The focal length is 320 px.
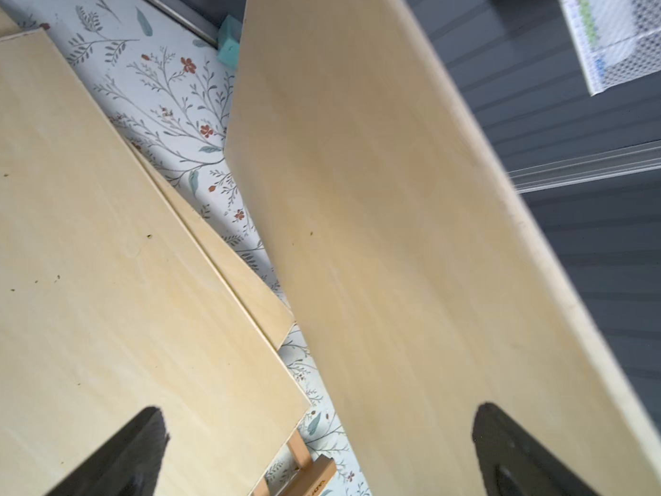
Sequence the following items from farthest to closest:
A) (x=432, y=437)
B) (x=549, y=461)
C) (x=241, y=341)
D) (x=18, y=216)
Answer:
(x=241, y=341)
(x=18, y=216)
(x=432, y=437)
(x=549, y=461)

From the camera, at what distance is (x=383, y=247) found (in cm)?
19.6

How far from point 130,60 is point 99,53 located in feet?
0.095

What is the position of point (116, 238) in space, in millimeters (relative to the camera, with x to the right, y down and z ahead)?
(-195, -8, 282)

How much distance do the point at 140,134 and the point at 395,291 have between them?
0.322 meters

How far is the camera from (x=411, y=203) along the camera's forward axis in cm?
16.4

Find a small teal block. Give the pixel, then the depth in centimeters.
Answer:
(228,43), 39.1 centimeters

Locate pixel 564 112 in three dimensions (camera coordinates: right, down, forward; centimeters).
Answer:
(36.7, -20.1, 51.6)

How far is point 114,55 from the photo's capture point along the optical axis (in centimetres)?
32.8

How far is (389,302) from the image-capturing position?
210 millimetres

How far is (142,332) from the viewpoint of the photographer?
0.944 ft

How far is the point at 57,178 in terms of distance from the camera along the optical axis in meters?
0.260

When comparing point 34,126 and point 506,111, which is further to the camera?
point 506,111

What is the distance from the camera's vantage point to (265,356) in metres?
0.369

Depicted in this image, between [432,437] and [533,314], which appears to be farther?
[432,437]

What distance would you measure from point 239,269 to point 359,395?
0.178 metres

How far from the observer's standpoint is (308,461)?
455 mm

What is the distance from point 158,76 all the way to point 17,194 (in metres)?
0.193
